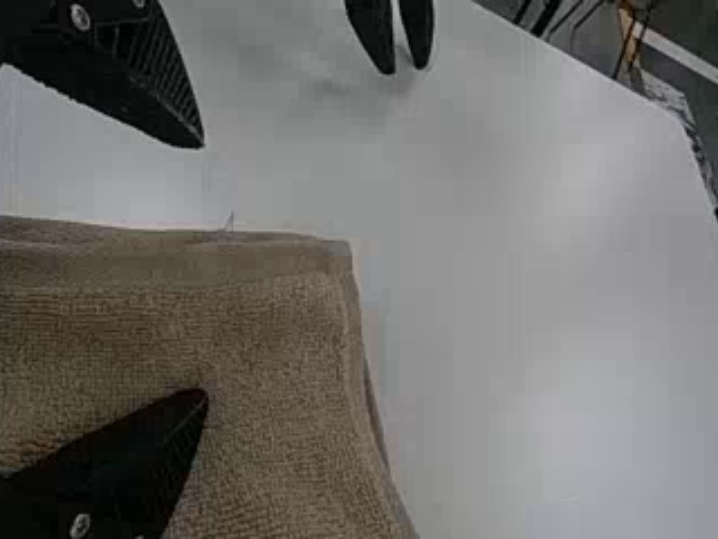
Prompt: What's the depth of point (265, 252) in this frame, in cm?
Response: approximately 23.8 cm

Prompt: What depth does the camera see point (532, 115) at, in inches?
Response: approximately 18.5 in

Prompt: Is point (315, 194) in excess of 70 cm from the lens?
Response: no

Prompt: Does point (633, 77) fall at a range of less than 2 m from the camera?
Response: no

